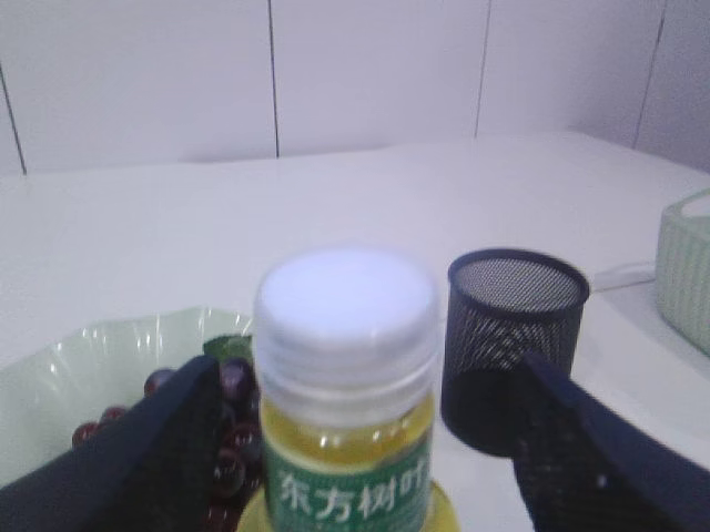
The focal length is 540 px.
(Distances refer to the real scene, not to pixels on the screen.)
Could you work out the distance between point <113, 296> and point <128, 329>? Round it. 0.16 m
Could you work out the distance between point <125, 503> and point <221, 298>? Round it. 0.44 m
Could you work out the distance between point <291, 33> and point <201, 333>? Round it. 0.63 m
